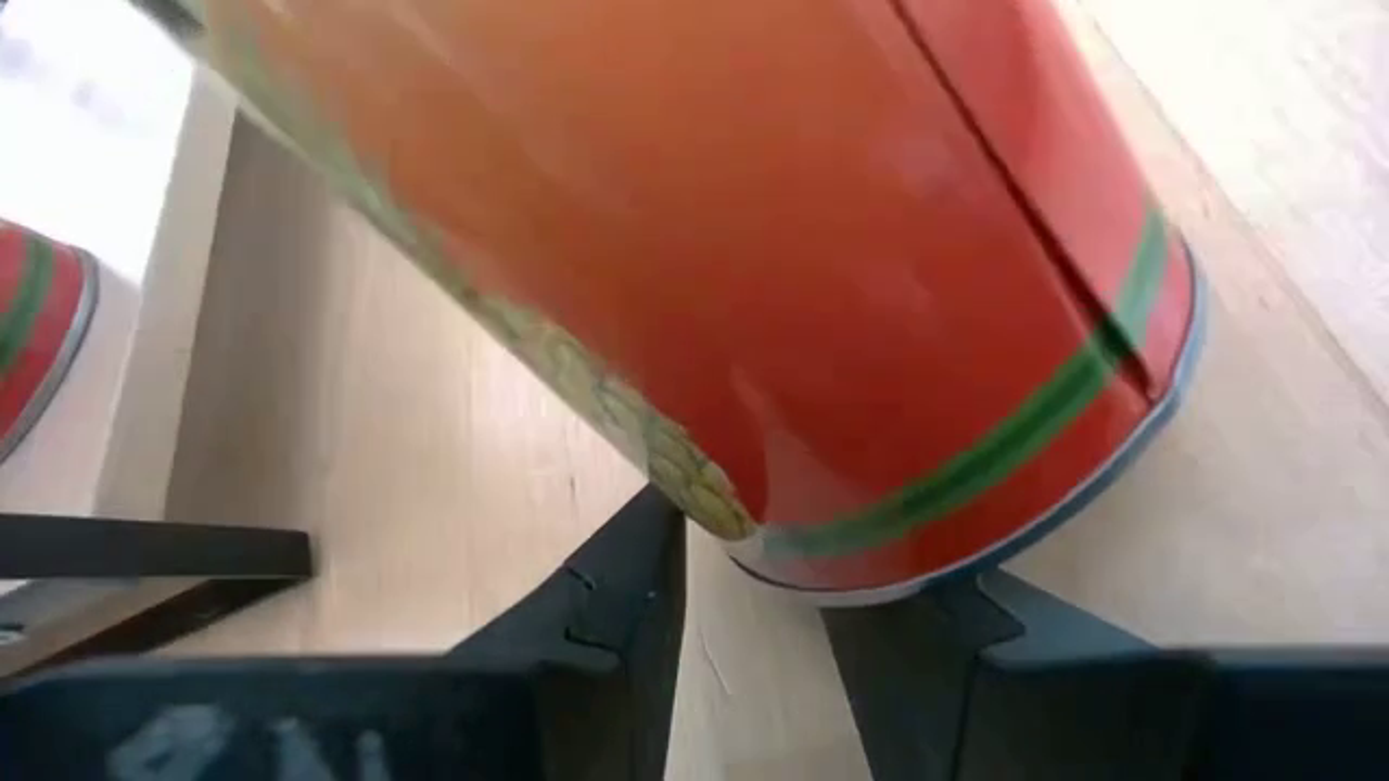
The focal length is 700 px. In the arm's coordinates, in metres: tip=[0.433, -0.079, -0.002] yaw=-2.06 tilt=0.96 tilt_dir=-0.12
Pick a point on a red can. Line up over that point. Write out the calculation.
Red can: at (717, 241)
Where the gripper would land: (774, 514)
Error right in the image ~ 0.020 m (as if seen from straight overhead; perspective puts the point's pixel left of the landing spot)
Error up in the image ~ 0.001 m
Image right, in the arm's axes = (cos(yaw), sin(yaw)) = (cos(-2.06), sin(-2.06)) = (-0.470, -0.883)
Image up, in the arm's axes = (-sin(yaw), cos(yaw)) = (0.883, -0.470)
Move = error right * image right + error up * image up = 0.020 * (-0.470, -0.883) + 0.001 * (0.883, -0.470) = (-0.009, -0.018) m
Goal = tip + move = (0.433, -0.079) + (-0.009, -0.018) = (0.424, -0.097) m
Length of the move = sqrt((-0.009)**2 + (-0.018)**2) = 0.02012 m
Lined up before moving (within 0.02 m)? 0.02012 >= 0.02, so no
